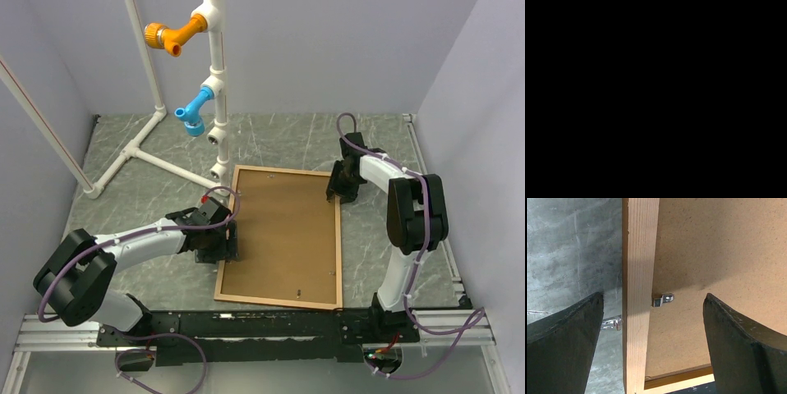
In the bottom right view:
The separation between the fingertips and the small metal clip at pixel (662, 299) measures 0.012 m.
